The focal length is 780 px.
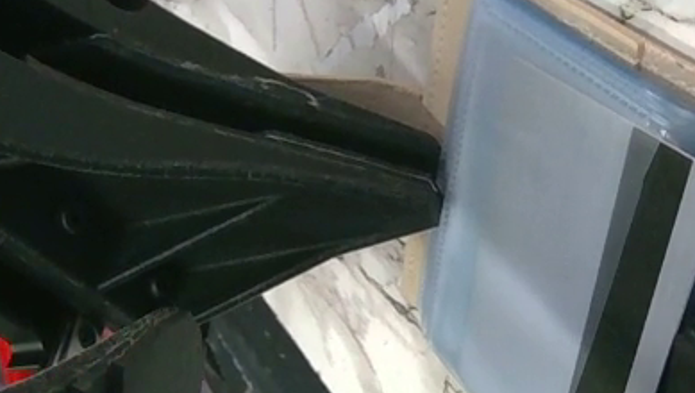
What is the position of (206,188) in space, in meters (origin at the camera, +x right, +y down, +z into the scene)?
(-0.029, -0.002, 0.171)

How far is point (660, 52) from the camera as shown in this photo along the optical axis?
13.2cm

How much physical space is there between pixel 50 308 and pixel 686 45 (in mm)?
152

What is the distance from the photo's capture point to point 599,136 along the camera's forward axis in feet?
0.44

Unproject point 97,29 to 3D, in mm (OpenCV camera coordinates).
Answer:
(-50, -34, 168)

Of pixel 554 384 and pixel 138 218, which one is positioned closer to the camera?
pixel 554 384

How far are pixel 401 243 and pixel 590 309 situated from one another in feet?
0.31

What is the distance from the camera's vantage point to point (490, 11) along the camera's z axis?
158 millimetres

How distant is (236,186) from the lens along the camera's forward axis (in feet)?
0.56

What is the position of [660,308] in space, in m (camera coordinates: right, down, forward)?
(0.053, 0.019, 0.126)

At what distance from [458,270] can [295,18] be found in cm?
10.9

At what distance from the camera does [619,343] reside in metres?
0.14

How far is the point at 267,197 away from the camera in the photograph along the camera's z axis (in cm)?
17.3

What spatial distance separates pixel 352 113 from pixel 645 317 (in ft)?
0.27

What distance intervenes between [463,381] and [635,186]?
0.274 feet

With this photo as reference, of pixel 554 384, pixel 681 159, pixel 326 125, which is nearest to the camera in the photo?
pixel 681 159

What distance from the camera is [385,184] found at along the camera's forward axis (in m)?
0.17

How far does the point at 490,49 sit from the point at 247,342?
266mm

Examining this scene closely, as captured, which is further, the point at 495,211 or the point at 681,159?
the point at 495,211

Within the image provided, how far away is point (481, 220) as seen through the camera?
169 millimetres

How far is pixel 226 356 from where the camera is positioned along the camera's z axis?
1.357ft

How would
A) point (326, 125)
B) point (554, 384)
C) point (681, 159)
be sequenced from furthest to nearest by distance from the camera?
point (326, 125)
point (554, 384)
point (681, 159)
